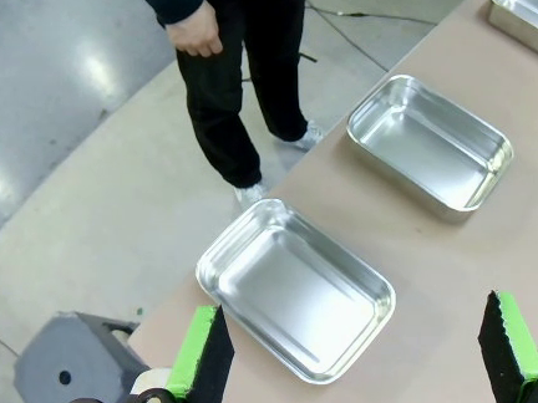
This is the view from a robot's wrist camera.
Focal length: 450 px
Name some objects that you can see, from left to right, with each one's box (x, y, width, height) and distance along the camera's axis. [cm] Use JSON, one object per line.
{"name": "rectangular metal tray", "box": [197, 199, 199, 185], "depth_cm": 48.8}
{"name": "rectangular metal tray", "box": [347, 76, 166, 144], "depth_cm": 57.2}

